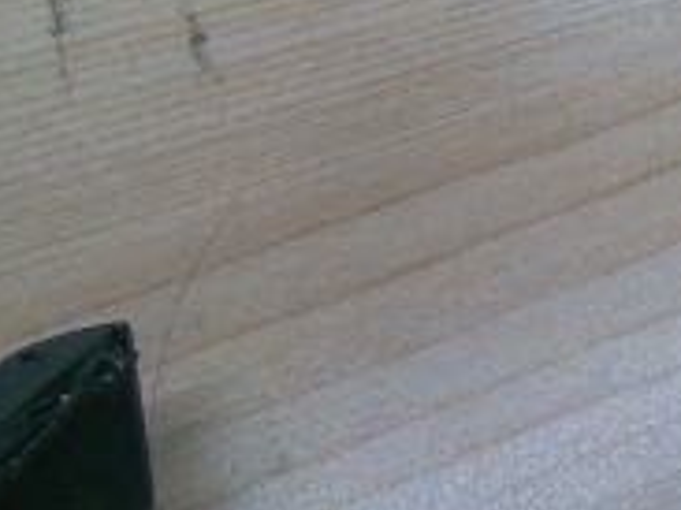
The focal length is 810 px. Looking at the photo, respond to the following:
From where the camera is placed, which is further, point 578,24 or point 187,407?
point 578,24

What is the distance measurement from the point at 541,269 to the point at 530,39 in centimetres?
4.3

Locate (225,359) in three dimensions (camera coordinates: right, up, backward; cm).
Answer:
(-1.5, -1.4, -11.4)

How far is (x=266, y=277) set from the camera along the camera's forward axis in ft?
0.389

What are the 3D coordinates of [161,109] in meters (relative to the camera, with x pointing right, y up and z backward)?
(-0.028, 0.023, -0.135)

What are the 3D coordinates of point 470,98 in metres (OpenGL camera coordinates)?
(0.021, 0.025, -0.129)

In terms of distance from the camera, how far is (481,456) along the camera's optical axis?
0.102 metres

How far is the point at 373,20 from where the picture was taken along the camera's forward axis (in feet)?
0.456

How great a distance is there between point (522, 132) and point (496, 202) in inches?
0.54

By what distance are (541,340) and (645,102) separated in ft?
0.148

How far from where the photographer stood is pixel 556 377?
106mm

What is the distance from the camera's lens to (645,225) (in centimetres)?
11.5

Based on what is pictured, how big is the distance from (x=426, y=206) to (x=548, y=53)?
3.5cm

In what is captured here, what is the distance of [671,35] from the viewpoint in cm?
13.1

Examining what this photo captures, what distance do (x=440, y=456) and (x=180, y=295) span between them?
0.044m

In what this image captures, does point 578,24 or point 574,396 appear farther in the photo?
point 578,24

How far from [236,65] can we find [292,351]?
0.052 metres

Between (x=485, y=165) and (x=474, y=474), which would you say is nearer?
(x=474, y=474)

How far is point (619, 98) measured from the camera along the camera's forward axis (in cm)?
12.6

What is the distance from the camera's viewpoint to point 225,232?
0.403 ft

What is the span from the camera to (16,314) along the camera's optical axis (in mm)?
121
